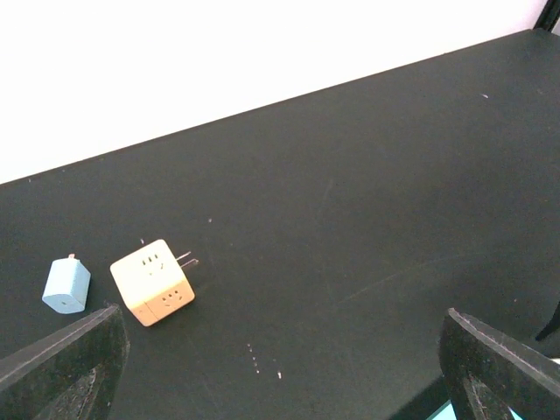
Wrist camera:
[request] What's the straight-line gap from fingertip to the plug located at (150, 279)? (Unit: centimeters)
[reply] 25.9
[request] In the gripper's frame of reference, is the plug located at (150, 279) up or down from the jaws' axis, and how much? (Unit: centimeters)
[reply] 12.4 down
